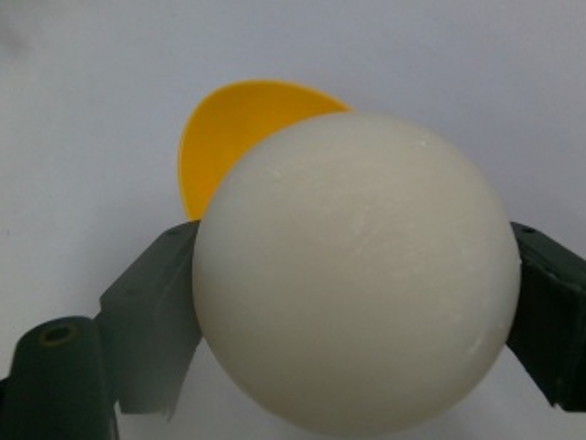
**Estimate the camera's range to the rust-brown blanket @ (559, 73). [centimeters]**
Can't see any rust-brown blanket

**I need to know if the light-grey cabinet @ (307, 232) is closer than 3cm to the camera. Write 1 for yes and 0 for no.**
Light-grey cabinet not visible

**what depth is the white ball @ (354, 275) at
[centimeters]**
6.8

